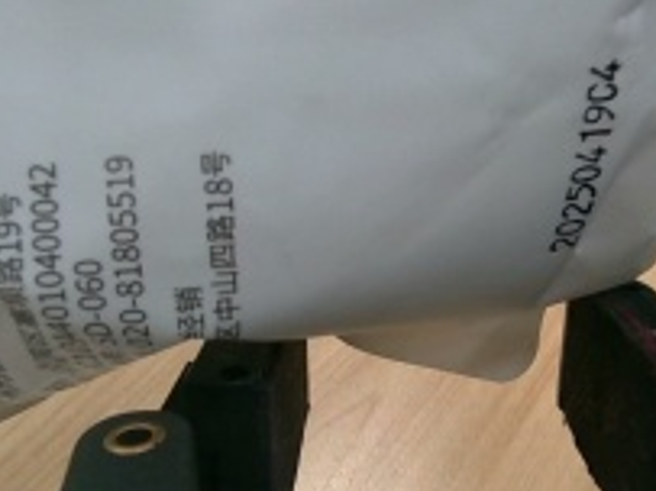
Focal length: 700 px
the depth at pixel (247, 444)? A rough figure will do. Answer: ~0.07 metres.
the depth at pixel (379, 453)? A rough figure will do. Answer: ~0.19 metres.
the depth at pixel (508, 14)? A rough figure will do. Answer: ~0.06 metres.
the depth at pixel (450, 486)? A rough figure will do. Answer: ~0.18 metres.
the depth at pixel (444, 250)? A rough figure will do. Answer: ~0.06 metres.
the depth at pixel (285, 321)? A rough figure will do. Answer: ~0.06 metres.
